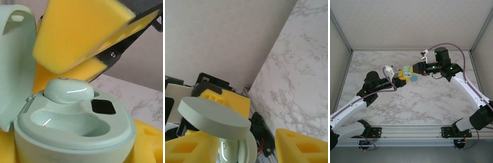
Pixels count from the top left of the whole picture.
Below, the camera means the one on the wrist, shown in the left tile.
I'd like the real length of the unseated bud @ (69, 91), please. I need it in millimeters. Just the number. 21
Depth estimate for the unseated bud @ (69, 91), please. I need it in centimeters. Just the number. 9.0
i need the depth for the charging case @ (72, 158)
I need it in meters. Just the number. 0.056
